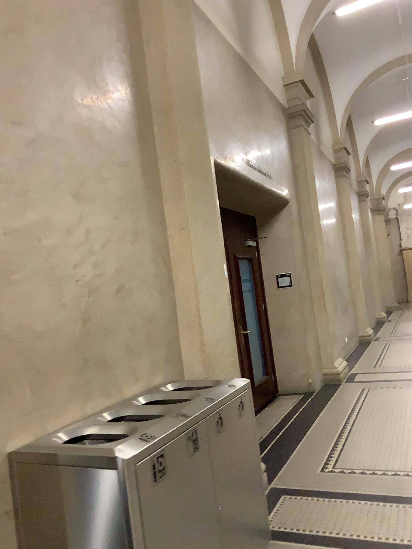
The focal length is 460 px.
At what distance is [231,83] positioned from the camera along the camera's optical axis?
486 cm

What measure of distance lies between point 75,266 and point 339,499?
237 cm

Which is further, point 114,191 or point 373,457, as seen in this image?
point 373,457

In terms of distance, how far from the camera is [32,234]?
207 cm

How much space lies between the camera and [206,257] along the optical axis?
333cm

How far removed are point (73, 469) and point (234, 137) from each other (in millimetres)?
3851

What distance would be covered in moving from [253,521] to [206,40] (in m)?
4.13

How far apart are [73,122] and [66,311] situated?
1014mm

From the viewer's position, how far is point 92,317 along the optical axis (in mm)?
2361

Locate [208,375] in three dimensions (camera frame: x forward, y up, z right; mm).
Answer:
(3096, -694, 9)

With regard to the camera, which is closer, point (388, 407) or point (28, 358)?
point (28, 358)

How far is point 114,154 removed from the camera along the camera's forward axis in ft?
8.99

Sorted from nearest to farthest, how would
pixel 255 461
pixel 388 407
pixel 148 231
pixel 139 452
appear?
pixel 139 452, pixel 255 461, pixel 148 231, pixel 388 407

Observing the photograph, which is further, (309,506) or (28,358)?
(309,506)

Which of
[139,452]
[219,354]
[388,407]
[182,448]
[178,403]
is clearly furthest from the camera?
[388,407]

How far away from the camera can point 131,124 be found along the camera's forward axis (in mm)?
2965

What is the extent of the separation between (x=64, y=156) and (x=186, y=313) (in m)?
1.32

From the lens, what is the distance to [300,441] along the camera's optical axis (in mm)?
4336

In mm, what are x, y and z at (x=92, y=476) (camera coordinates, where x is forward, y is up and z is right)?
(1598, -711, -400)

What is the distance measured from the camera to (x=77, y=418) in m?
2.15

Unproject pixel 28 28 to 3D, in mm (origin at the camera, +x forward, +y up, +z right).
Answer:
(2211, 1186, -865)

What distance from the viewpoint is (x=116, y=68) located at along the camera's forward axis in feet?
9.43

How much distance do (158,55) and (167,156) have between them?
754 millimetres
